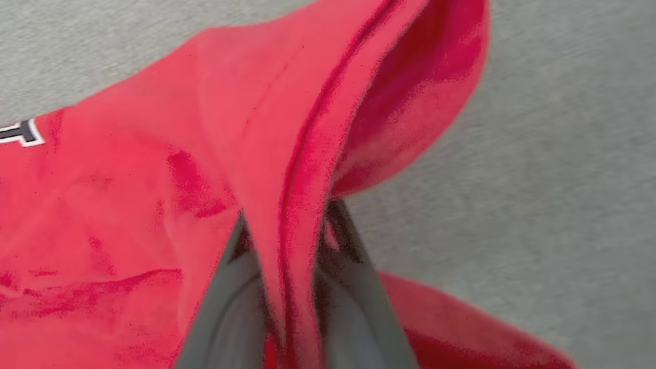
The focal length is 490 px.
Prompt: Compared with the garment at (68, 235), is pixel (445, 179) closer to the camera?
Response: yes

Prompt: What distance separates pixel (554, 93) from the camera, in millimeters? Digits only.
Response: 184

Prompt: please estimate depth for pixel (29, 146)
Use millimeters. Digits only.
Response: 236

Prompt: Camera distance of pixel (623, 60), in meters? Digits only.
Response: 0.179

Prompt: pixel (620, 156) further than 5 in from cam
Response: yes

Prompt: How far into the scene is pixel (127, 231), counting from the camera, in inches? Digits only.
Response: 8.7

